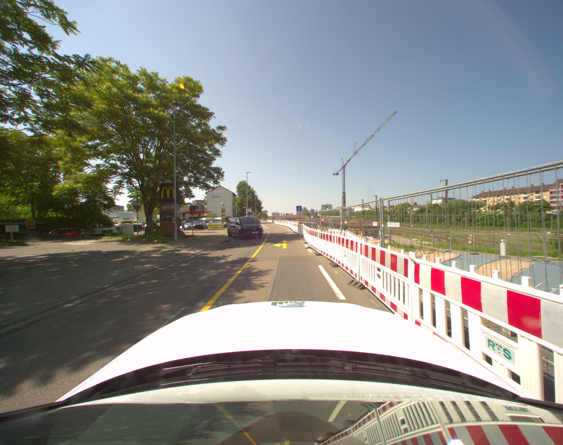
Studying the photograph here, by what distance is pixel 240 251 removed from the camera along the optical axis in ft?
35.8

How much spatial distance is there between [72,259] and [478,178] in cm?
1238

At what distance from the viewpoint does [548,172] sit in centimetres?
178

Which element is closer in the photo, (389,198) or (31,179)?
(389,198)

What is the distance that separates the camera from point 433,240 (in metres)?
51.2

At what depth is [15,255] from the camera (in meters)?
10.0

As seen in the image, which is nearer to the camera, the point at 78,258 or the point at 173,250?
the point at 78,258

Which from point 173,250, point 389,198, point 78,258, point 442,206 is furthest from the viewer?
point 173,250

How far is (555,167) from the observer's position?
1.81m

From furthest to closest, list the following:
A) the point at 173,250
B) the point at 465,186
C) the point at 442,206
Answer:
the point at 173,250
the point at 442,206
the point at 465,186

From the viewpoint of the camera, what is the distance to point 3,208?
22.6 m

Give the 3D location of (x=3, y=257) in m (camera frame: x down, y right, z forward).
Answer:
(1.63, -12.71, 9.49)

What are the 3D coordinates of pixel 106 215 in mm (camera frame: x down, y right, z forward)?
(-570, -17165, 20255)

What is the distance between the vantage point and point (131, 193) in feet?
62.5

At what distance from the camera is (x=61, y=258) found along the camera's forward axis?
8943 mm

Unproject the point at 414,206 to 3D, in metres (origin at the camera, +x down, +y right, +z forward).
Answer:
(-0.26, 2.23, 3.63)

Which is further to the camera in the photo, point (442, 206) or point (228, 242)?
point (228, 242)

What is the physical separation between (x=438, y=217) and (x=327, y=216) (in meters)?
7.47

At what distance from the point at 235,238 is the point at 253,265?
1288cm

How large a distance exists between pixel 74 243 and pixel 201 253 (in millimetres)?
11544

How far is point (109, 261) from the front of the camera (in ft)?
27.5

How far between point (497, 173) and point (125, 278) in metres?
8.13

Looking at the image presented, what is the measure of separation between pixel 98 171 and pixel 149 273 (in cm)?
1669
